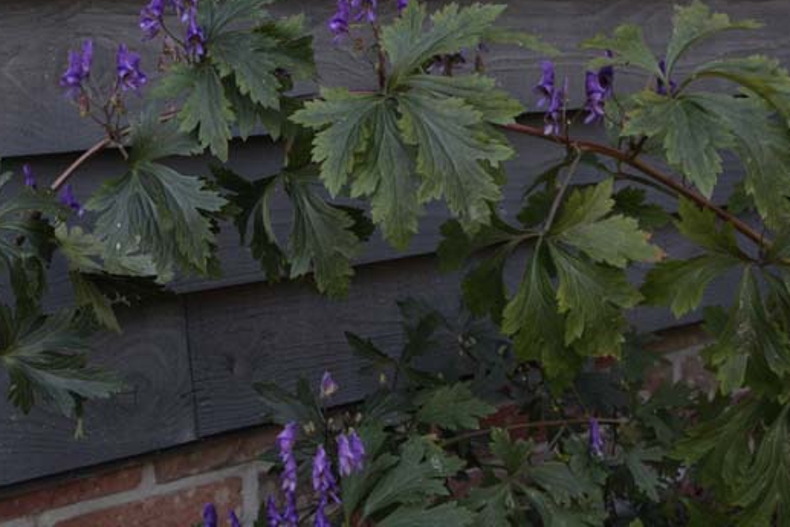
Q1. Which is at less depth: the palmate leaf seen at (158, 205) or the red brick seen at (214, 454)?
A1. the palmate leaf

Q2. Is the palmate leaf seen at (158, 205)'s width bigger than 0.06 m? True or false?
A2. true

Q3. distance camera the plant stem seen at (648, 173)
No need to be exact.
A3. ~1.6 m

